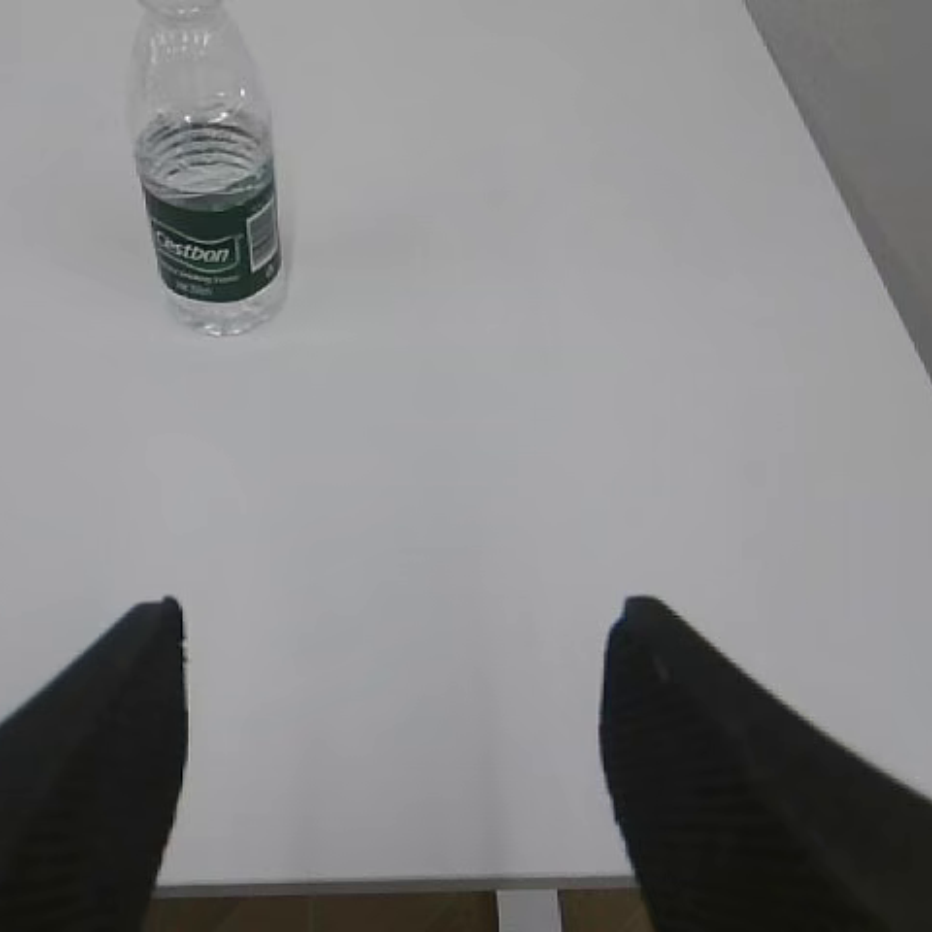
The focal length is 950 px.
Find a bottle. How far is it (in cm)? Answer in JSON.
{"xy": [197, 105], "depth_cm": 37.7}
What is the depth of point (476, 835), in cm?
32.0
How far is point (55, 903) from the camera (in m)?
0.077
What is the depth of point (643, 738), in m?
0.103
